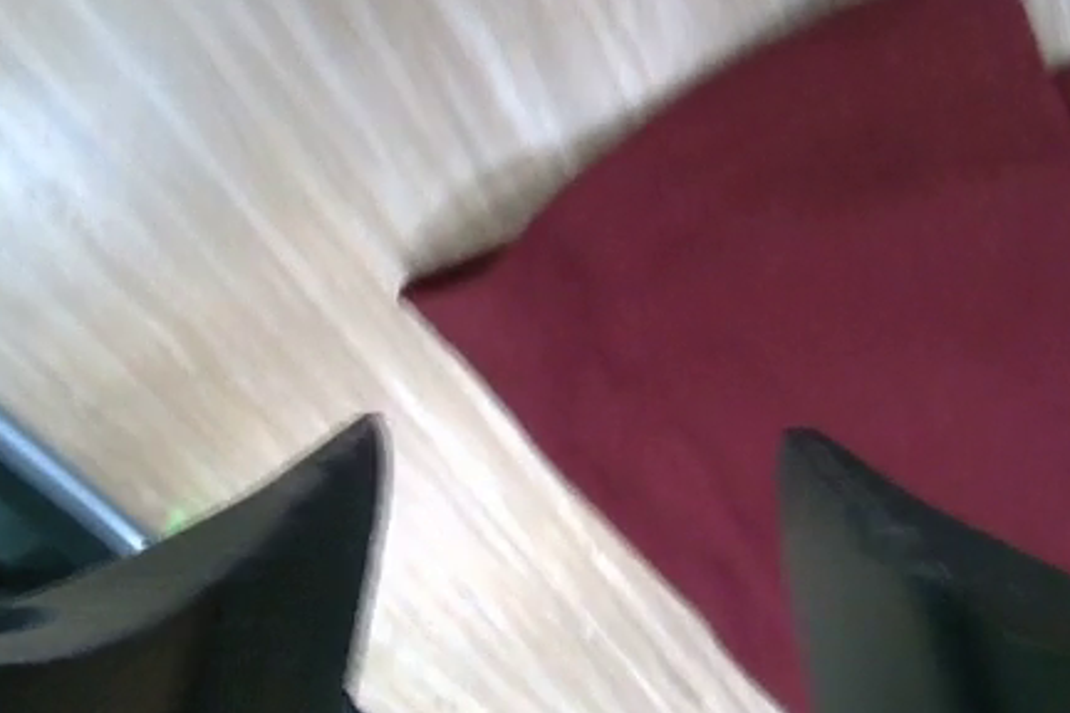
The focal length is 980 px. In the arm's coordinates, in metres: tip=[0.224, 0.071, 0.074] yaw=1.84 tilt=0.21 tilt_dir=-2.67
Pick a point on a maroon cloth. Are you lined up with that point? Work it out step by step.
Maroon cloth: pixel (863, 241)
Where the gripper would land: (602, 238)
Gap right in the picture ~ 0.052 m
Gap up in the picture ~ 0.000 m
Picture right, in the arm's axes = (cos(yaw), sin(yaw)) = (cos(1.84), sin(1.84)) = (-0.266, 0.964)
Picture up, in the arm's axes = (-sin(yaw), cos(yaw)) = (-0.964, -0.266)
Move = gap right * picture right + gap up * picture up = 0.052 * (-0.266, 0.964) + 0.000 * (-0.964, -0.266) = (-0.014, 0.050) m
Goal = tip + move = (0.224, 0.071) + (-0.014, 0.050) = (0.210, 0.121) m
Distance to move = sqrt((-0.014)**2 + 0.050**2) = 0.052 m
Lined up (within 0.02 m)? 0.052 >= 0.02, so no
